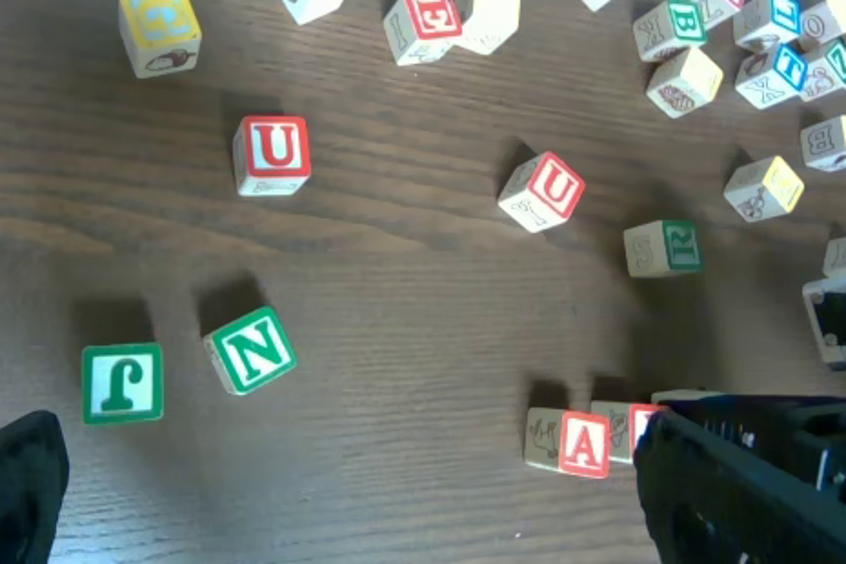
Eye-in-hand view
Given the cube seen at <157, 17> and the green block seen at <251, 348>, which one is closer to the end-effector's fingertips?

the green block

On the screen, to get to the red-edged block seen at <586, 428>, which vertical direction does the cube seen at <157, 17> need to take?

down

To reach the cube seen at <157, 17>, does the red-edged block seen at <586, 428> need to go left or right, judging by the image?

left

